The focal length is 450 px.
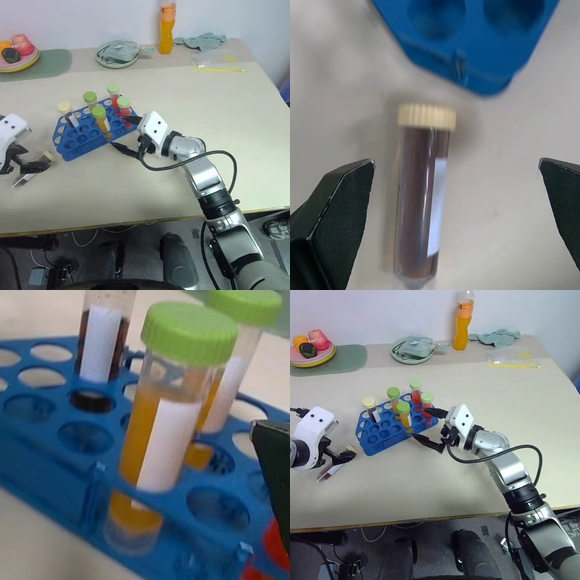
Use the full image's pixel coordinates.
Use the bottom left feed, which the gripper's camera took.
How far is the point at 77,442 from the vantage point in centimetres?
22.2

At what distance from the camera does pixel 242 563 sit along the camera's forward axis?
183mm

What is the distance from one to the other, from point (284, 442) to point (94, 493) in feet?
0.41

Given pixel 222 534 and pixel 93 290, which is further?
pixel 93 290

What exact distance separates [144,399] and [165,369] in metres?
0.02

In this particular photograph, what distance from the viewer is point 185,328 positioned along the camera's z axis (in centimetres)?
15.9

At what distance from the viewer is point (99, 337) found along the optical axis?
0.801 ft

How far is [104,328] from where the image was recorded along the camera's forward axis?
0.24 metres

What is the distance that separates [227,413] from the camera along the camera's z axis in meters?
0.25

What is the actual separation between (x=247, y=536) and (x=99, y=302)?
0.14m

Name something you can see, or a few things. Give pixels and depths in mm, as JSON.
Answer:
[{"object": "rack", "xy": [63, 462], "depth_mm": 203}]

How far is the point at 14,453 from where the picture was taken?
0.21m

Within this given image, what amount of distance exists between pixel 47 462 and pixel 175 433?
0.06 meters

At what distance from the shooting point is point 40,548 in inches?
8.15

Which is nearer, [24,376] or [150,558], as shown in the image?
[150,558]

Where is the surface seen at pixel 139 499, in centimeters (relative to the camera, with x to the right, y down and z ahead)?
(-0.2, 2.7, 19.1)

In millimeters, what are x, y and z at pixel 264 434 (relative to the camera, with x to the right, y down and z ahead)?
(26, 0, 102)
